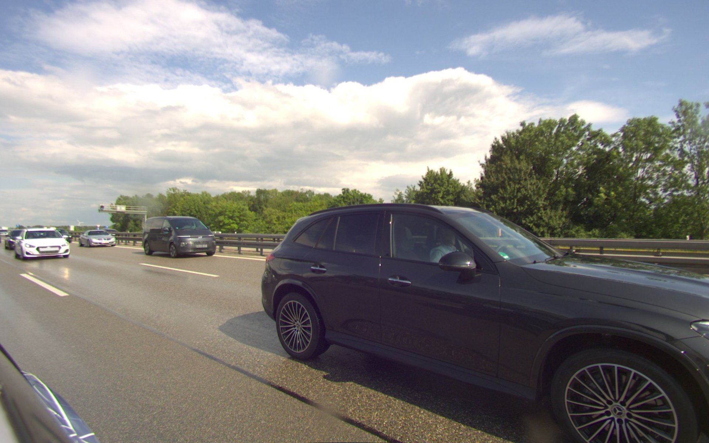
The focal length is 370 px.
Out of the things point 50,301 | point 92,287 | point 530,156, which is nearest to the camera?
point 50,301

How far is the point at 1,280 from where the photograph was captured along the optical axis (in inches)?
431

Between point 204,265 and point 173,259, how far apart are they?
3.86 m

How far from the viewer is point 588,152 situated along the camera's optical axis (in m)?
35.7

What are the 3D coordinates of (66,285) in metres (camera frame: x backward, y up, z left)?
(-9.30, -1.60, 7.14)

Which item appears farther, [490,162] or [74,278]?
[490,162]

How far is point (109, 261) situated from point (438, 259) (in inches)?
646

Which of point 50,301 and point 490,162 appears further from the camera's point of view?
point 490,162

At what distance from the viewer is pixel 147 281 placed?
385 inches

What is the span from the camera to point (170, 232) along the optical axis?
17.4 metres

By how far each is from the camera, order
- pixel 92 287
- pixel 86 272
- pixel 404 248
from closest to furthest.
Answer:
pixel 404 248
pixel 92 287
pixel 86 272

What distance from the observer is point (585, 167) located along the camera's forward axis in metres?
34.2

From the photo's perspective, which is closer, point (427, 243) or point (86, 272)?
point (427, 243)

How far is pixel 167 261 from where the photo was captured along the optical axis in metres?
16.2

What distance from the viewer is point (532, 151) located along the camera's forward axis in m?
34.0

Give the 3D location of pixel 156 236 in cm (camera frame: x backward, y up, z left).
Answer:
(-1846, -81, 967)

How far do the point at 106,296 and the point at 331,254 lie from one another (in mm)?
6505

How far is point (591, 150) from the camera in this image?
32.1 metres

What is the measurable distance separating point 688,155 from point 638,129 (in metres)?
4.28

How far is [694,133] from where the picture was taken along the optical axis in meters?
26.9

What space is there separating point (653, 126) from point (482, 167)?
13353mm

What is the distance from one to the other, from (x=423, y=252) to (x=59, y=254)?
20.5 meters

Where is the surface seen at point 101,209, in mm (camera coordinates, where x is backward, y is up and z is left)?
(-79855, 2320, 53714)
